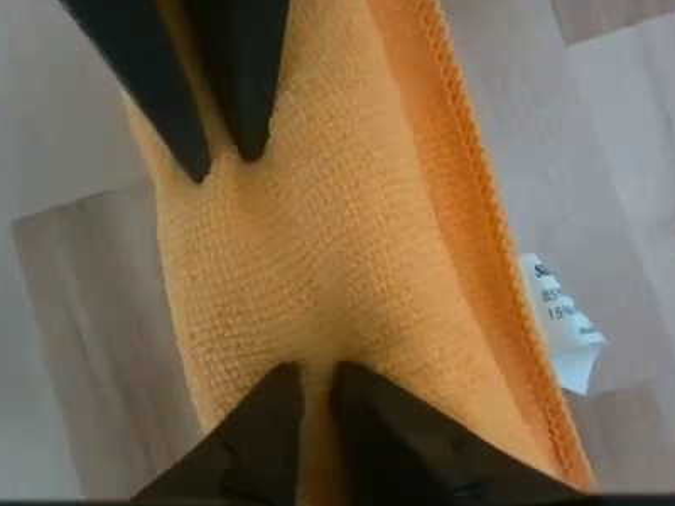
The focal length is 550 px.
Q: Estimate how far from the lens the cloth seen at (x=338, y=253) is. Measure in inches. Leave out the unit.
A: 3.9
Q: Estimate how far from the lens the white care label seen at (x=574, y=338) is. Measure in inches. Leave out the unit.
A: 3.9
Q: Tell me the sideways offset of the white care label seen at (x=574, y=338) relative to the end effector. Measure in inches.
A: right by 1.8
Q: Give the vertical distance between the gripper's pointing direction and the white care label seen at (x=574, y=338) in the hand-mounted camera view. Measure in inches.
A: up by 0.5
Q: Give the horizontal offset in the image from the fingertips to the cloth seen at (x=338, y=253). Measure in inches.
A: right by 0.1
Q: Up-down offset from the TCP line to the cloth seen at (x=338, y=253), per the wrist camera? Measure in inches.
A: up by 1.1
